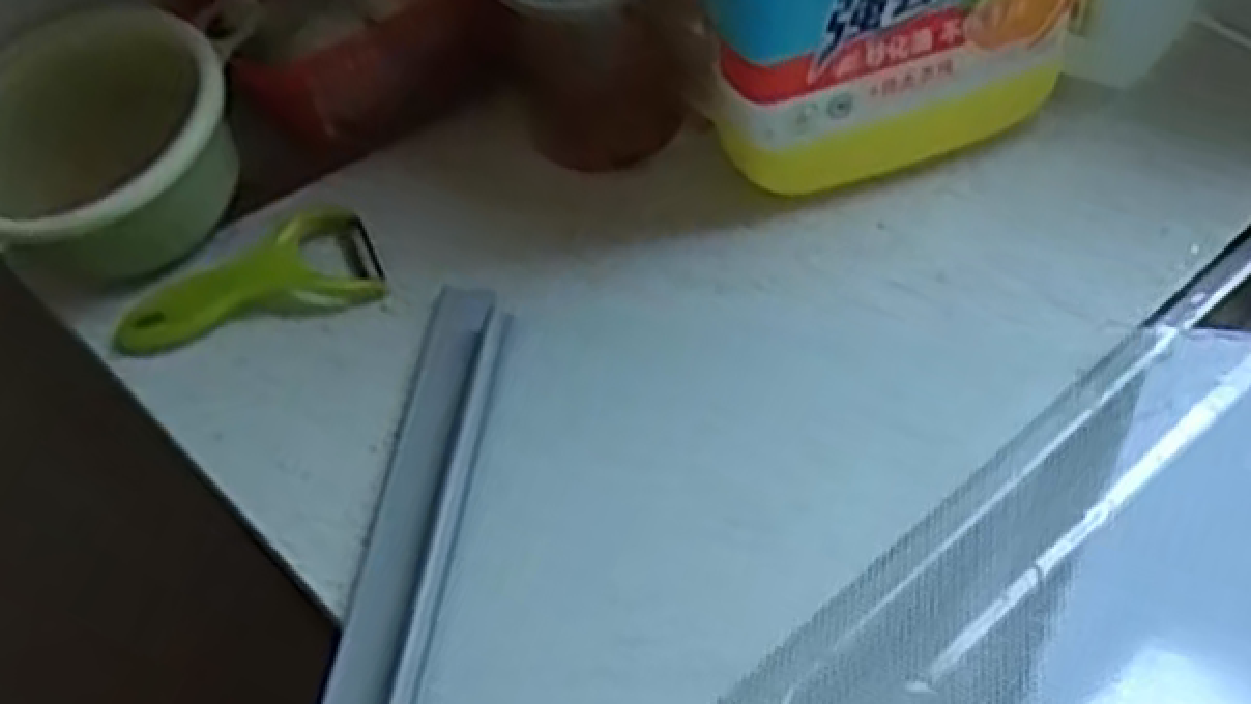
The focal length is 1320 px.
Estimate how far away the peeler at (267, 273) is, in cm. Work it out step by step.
Edges: (112, 347), (386, 282)
True size ≈ 14.1 cm
Size in pixels = √((386 - 112)² + (347 - 282)²) = 282 px
Depth = focal length × true size / size in pixels = 1320 × 14.1 / 282 = 66.0 cm
